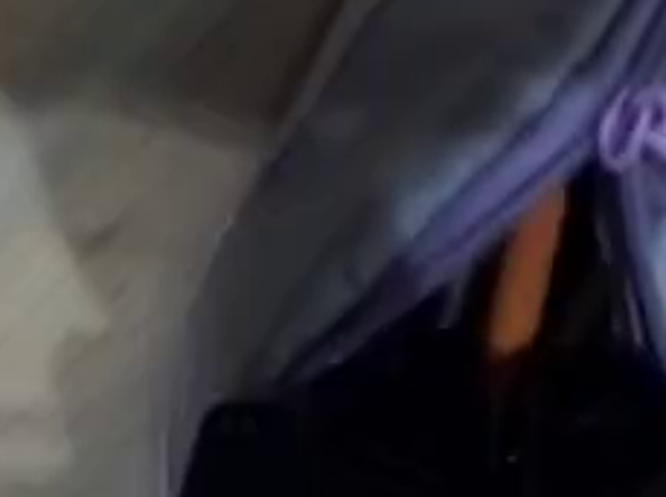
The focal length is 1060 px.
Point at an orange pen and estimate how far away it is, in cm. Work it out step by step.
Location: (522, 297)
Edges: (501, 367), (545, 192)
Size in pixels = sqrt((545 - 501)^2 + (367 - 192)^2) = 180 px
Physical size ≈ 3.0 cm
Depth = focal length * physical size / size in pixels = 1060 * 3.0 / 180 = 17.7 cm
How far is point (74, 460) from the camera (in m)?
0.264
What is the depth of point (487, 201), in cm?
17.4
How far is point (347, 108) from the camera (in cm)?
19.9
